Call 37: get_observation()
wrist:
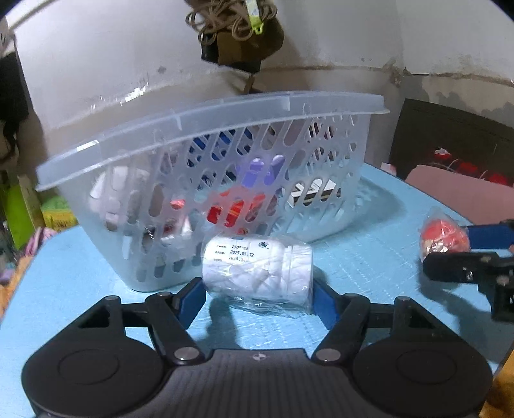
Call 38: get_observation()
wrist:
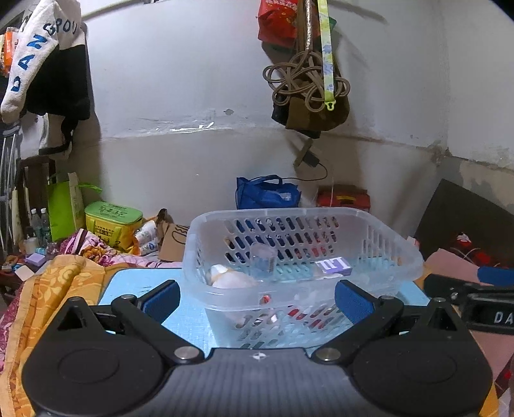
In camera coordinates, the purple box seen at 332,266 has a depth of 37 cm.
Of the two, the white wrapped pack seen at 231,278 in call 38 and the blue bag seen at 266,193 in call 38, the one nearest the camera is the white wrapped pack.
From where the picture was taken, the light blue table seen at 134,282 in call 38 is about 38 cm away.
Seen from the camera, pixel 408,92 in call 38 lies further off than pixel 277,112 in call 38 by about 13 cm.
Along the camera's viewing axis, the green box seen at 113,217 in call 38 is 91 cm out.
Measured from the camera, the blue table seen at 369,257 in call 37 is 19 cm away.
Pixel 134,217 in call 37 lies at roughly 15 cm from the camera.
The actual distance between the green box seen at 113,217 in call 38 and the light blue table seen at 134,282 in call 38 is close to 69 cm.
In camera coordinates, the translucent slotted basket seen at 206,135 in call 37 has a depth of 13 cm.
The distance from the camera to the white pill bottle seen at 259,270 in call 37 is 13 cm.
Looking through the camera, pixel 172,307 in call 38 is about 12 cm away.
